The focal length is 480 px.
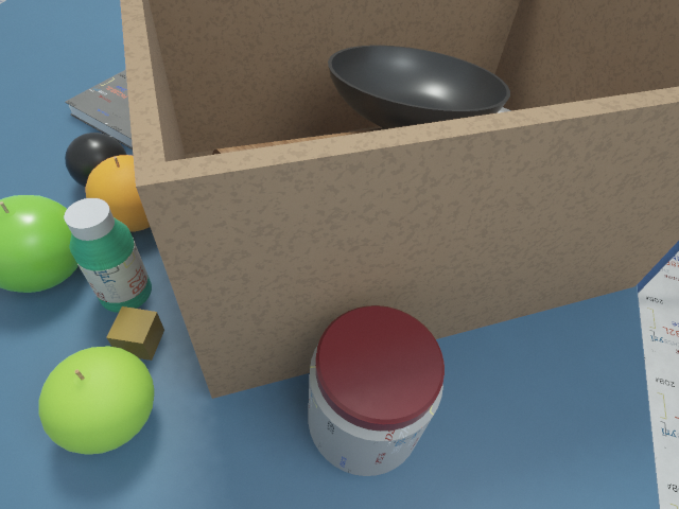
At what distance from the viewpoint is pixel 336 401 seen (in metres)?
0.270

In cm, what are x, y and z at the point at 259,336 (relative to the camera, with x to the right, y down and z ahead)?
(-5.3, 5.4, 31.8)

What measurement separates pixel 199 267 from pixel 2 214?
227 mm

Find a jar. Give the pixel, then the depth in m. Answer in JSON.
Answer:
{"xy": [372, 388], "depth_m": 0.275}

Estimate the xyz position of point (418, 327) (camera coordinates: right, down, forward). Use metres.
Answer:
(0.050, 0.046, 0.302)

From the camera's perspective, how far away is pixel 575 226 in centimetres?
33.5

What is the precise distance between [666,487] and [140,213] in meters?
1.371

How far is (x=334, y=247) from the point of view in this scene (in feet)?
0.883

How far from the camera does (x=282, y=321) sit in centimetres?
31.3

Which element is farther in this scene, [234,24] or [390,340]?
[234,24]

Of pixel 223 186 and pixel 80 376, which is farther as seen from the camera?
pixel 80 376

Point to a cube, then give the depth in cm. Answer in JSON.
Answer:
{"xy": [137, 332], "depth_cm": 36.7}

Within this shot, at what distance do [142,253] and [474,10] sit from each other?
41.9cm

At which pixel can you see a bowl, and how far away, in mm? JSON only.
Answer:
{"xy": [414, 85], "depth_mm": 467}

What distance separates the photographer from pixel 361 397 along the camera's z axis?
27.1 cm

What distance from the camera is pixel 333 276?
29.1cm

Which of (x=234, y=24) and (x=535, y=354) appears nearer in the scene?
(x=535, y=354)

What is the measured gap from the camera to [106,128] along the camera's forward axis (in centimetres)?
54.6

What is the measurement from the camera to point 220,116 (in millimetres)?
512

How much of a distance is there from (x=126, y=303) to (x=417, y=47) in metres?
0.391

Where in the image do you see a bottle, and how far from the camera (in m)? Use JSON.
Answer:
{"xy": [107, 256], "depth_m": 0.357}
